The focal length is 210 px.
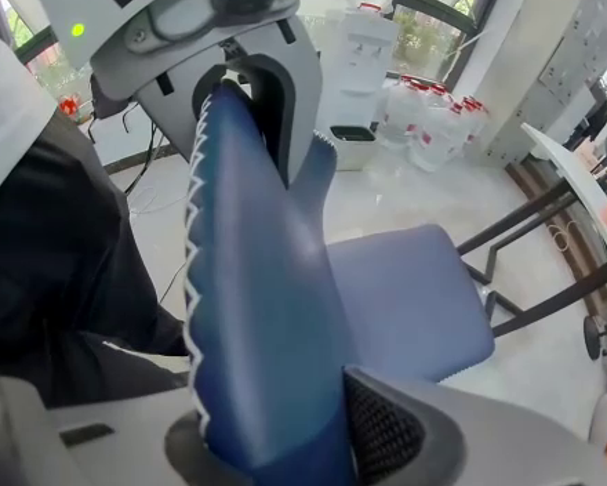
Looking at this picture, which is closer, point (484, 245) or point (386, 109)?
point (484, 245)

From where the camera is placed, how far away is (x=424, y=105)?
1156mm

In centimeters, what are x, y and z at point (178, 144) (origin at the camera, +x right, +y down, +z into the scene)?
(-7.4, -5.9, 11.0)

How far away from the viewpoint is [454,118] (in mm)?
1072

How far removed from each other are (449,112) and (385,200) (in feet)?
2.50

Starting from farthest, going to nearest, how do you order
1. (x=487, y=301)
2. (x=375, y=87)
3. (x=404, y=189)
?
(x=404, y=189) → (x=375, y=87) → (x=487, y=301)

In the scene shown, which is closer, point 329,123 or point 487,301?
point 487,301

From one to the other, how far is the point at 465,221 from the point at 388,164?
0.67 meters

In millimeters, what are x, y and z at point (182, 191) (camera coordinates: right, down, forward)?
(-718, -317, 1149)

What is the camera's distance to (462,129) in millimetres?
1124

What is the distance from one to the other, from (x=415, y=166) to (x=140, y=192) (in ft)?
6.24

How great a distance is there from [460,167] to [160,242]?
2246 mm

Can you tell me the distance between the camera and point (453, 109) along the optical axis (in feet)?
3.45

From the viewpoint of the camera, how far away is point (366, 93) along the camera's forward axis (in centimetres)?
103.2

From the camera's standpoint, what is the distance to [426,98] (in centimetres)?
113.7

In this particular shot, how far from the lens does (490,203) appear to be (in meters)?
1.32

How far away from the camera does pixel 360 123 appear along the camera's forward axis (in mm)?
1208

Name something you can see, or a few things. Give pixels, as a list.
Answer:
- backrest (260, 314)
